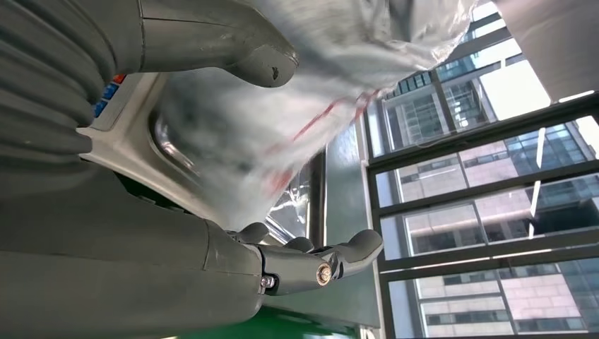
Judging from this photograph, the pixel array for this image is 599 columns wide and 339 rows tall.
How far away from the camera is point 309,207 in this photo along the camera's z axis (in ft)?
1.221

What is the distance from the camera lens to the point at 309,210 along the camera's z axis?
0.369m

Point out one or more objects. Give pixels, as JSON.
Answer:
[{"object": "package", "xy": [332, 64]}]
